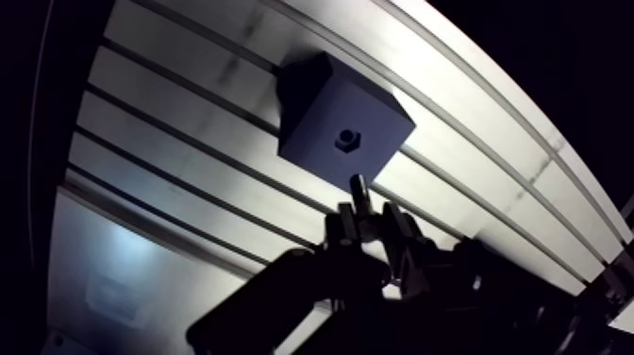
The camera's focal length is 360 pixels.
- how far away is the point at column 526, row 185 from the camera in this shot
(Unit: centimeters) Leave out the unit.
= 37.9
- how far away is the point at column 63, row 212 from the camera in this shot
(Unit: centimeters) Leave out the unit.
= 35.9
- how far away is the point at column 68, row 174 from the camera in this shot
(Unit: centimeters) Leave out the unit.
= 34.8
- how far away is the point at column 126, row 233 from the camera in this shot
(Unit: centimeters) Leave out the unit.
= 37.5
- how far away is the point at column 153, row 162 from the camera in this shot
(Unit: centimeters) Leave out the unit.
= 34.4
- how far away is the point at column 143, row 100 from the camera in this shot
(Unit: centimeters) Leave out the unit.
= 30.9
